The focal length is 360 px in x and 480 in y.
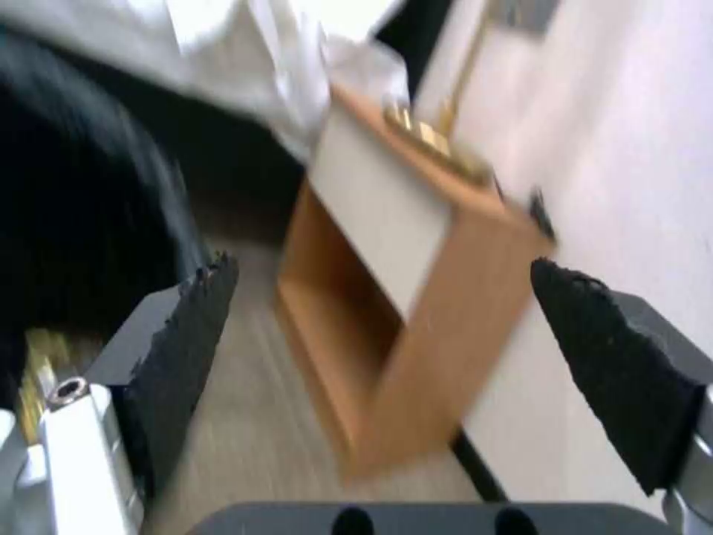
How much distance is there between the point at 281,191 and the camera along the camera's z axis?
3.165 ft

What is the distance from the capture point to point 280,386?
74.5 cm

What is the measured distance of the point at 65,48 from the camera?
575 mm

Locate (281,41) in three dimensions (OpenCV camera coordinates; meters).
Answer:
(-0.138, -0.306, 0.652)

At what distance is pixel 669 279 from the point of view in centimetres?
59.0

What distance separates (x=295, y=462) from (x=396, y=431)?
0.189 m

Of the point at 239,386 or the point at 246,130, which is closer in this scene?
the point at 239,386

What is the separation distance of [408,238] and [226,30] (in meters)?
0.390

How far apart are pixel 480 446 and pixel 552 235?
383 mm

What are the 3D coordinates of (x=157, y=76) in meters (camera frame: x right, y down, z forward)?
(-0.350, -0.250, 0.628)

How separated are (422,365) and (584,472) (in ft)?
1.101

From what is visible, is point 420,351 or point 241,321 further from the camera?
point 241,321

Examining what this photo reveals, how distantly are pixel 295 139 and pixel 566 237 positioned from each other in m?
0.590

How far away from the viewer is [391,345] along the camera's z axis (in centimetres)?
91.3

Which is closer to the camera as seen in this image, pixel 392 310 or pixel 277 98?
pixel 277 98

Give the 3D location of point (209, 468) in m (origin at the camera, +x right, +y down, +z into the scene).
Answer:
(-0.235, 0.236, 0.570)

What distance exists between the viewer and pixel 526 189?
2.581 feet

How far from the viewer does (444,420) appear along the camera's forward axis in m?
0.764

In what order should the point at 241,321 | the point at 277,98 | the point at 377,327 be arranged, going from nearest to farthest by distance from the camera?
the point at 277,98, the point at 241,321, the point at 377,327

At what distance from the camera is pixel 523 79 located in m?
0.821

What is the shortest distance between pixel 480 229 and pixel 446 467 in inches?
18.06

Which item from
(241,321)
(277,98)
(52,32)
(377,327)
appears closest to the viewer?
(52,32)

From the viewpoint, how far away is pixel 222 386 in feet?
2.227
